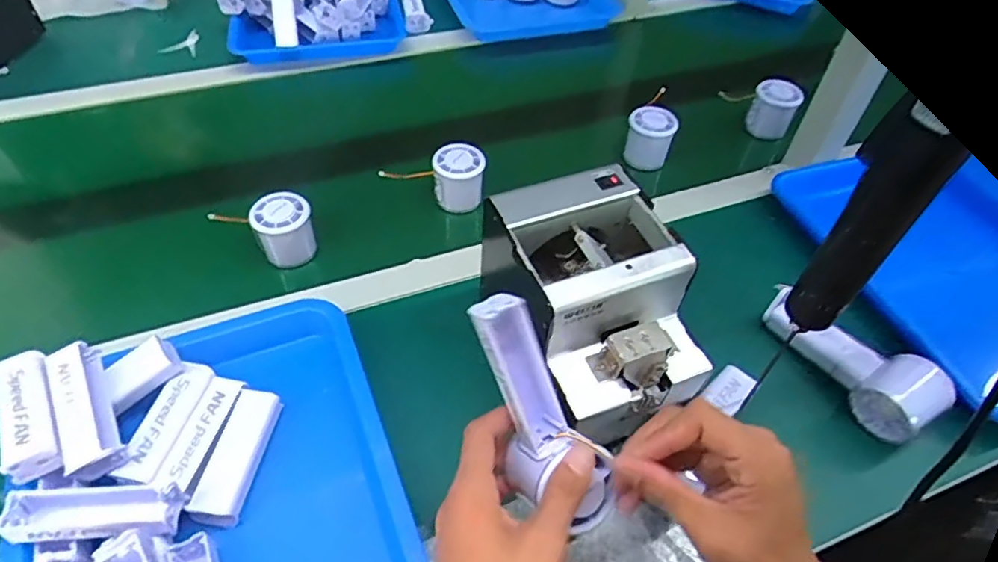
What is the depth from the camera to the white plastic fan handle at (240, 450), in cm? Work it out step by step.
Edges: (260, 390), (207, 525)
True span across the view ≈ 11.3 cm
Apparent span = sqrt((260 - 207)^2 + (525 - 390)^2) = 145 px
Focal length ≈ 600 px
Distance from the camera = focal length * true span / apparent span = 600 * 11.3 / 145 = 46.8 cm
